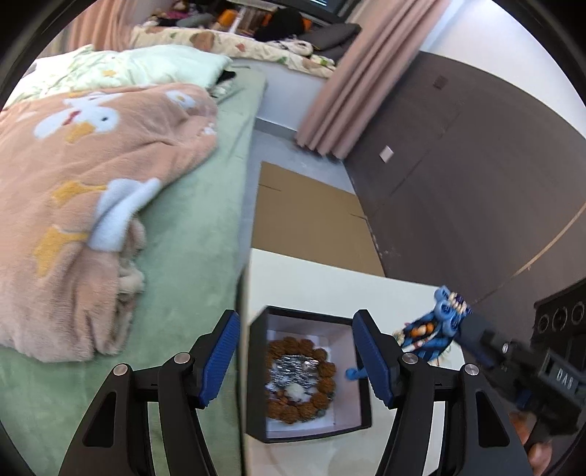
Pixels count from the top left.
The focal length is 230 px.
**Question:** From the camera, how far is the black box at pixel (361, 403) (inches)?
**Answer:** 6.8

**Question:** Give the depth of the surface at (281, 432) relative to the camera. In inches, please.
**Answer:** 6.2

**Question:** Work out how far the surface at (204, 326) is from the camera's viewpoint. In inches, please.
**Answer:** 8.2

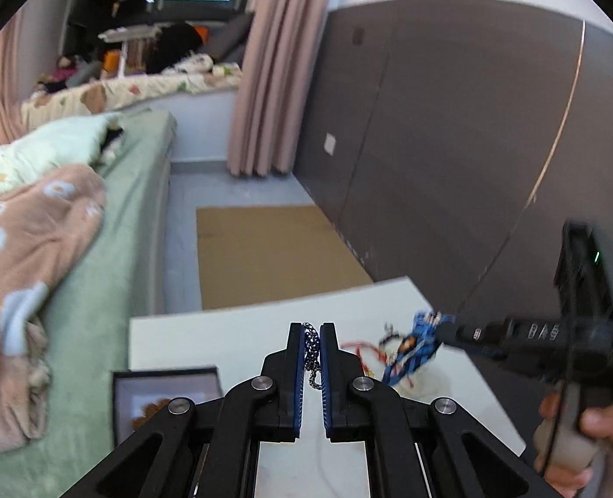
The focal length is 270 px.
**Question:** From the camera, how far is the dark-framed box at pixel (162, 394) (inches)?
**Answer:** 8.2

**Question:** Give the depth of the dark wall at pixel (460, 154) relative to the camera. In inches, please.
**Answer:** 25.7

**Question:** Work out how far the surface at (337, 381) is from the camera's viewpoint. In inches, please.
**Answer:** 3.1

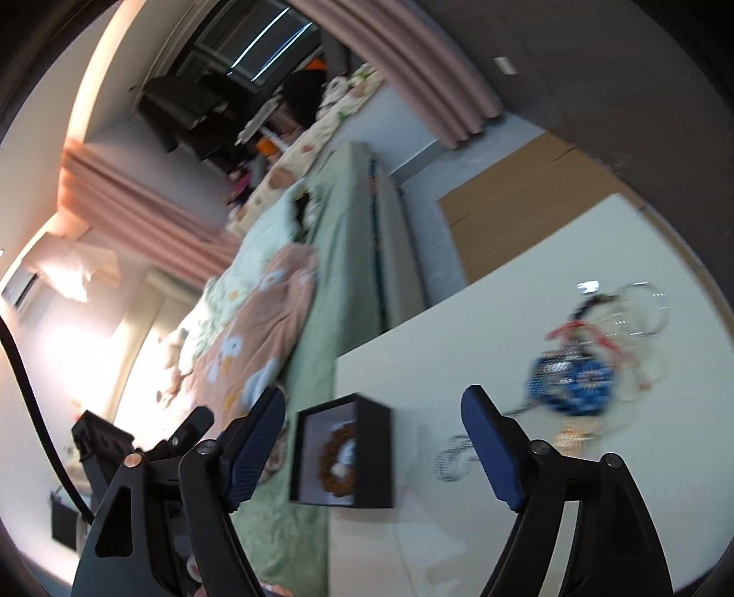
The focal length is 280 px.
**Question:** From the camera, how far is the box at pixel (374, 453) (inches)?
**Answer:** 9.9

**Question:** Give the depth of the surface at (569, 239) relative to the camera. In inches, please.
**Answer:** 9.1

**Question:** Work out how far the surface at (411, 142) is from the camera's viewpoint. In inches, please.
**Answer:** 55.4

